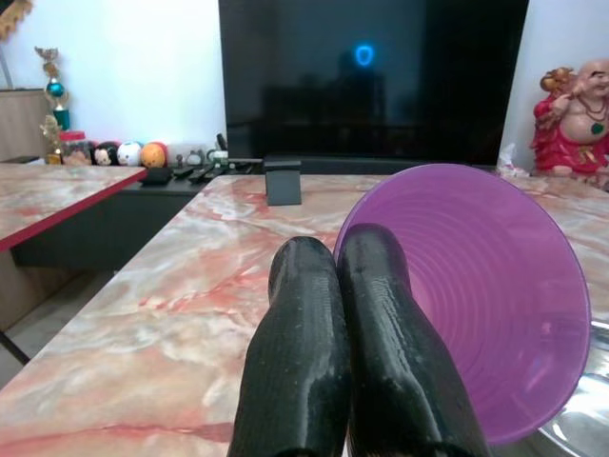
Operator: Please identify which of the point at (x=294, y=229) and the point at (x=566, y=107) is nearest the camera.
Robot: The point at (x=294, y=229).
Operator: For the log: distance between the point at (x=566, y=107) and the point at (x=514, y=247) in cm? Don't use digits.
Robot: One hundred forty-nine centimetres.
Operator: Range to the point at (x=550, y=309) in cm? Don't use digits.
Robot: Twelve centimetres.
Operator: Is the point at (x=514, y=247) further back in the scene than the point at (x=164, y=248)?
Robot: No.
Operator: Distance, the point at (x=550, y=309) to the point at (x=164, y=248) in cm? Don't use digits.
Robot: Fifty-two centimetres.
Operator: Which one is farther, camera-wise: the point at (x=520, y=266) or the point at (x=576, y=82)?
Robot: The point at (x=576, y=82).
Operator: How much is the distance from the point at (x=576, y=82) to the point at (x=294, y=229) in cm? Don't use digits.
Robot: One hundred twenty-eight centimetres.
